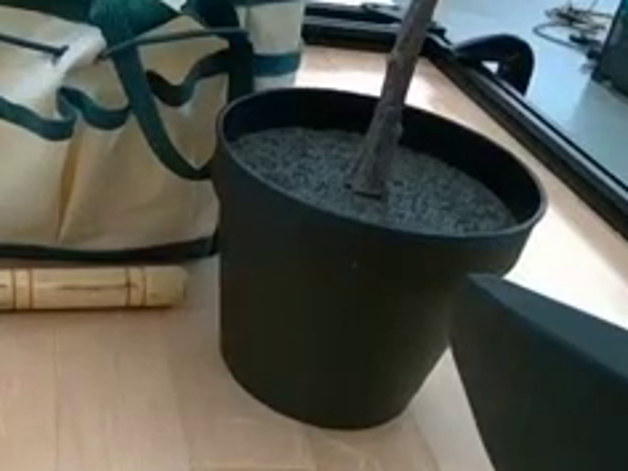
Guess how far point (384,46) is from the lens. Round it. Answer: 31 inches
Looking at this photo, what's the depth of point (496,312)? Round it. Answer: 4 inches
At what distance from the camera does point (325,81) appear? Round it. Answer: 27 inches
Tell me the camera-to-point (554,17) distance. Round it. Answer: 152 inches
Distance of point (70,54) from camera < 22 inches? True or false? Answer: true
